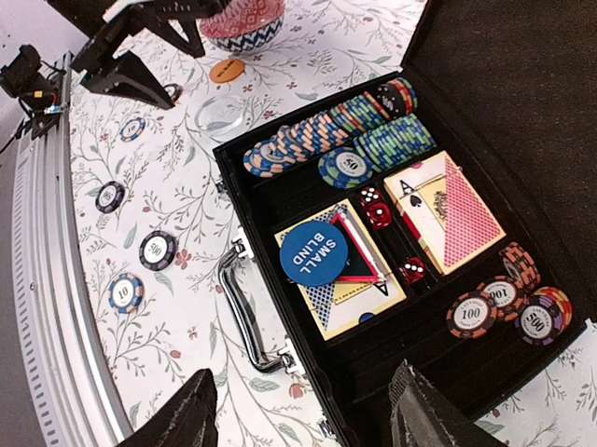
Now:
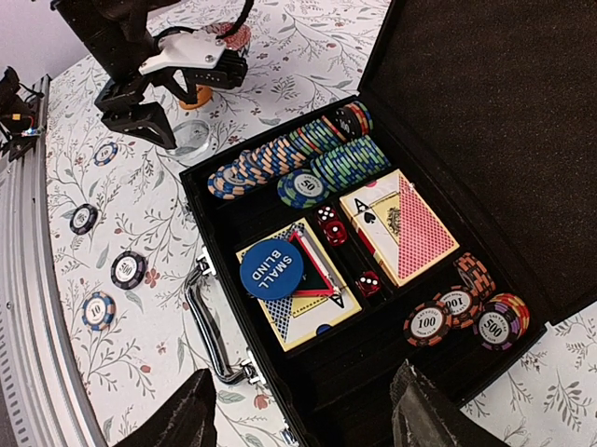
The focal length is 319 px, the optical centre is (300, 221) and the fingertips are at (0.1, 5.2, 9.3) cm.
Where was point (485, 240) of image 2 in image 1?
[532, 230]
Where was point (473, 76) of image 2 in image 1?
[524, 58]
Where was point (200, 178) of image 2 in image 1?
[234, 154]
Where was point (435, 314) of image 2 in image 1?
[479, 305]
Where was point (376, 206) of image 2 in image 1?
[422, 189]
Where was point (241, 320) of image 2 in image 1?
[280, 307]
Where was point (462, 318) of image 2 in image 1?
[506, 310]
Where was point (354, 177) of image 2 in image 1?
[400, 157]
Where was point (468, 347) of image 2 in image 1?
[509, 341]
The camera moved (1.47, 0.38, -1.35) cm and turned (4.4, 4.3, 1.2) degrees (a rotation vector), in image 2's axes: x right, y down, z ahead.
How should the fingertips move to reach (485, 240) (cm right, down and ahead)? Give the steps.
Match in image 1: (532, 230)
Lens distortion: too large to triangulate
Estimated depth ≈ 22.7 cm
Right of the camera ≈ 14.9 cm
Down from the camera ≈ 1.5 cm
Offset = (right, down, depth) − fingertips = (14.9, 1.5, 22.7) − (0.1, 5.2, 9.3) = (14.8, -3.7, 13.4) cm
Between the fingers? no
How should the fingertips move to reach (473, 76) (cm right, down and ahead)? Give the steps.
Match in image 1: (524, 58)
Lens distortion: too large to triangulate
Estimated depth ≈ 21.1 cm
Right of the camera ≈ 13.8 cm
Down from the camera ≈ -11.6 cm
Offset = (right, down, depth) − fingertips = (13.8, -11.6, 21.1) − (0.1, 5.2, 9.3) = (13.7, -16.8, 11.8) cm
Between the fingers? no
